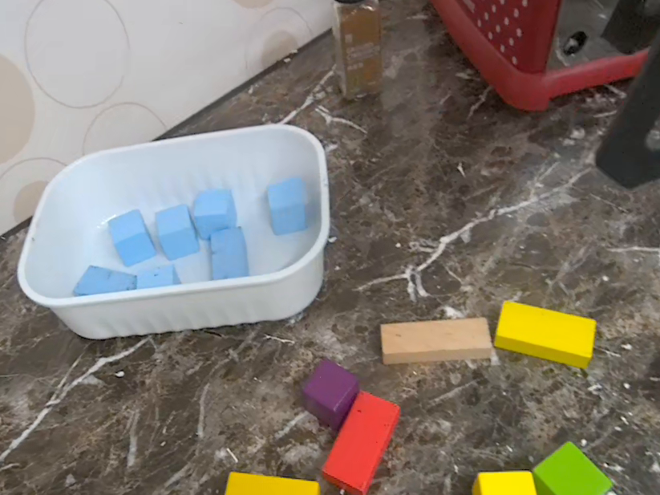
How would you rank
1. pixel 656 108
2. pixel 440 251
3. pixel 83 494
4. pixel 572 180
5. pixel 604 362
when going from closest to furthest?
pixel 656 108 → pixel 83 494 → pixel 604 362 → pixel 440 251 → pixel 572 180

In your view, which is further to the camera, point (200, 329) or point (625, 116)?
point (200, 329)

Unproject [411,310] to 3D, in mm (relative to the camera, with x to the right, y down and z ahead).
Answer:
(61, 48, 421)

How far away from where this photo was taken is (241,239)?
46.7cm

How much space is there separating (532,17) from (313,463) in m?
0.389

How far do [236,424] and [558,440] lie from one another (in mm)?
214

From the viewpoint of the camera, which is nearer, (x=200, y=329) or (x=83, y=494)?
(x=83, y=494)

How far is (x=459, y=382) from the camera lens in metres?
0.378

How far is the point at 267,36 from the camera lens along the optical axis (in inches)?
27.15

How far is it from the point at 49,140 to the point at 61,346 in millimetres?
233

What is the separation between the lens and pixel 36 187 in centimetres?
56.7

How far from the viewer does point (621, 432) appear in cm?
34.7

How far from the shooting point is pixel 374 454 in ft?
1.098

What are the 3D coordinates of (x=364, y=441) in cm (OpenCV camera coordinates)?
(2.2, 11.9, 34.0)

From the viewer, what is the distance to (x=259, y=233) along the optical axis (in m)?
0.488

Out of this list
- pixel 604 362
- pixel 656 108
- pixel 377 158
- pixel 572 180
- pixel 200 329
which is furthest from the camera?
pixel 377 158

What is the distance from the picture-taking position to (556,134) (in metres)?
0.534

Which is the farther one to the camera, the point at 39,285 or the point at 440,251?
the point at 440,251

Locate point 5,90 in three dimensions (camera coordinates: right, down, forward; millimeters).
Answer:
(-311, -138, 510)

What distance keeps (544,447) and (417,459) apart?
0.264ft

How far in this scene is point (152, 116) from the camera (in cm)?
62.9

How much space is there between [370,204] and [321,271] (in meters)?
0.110

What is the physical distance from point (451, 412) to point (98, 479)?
0.823 feet
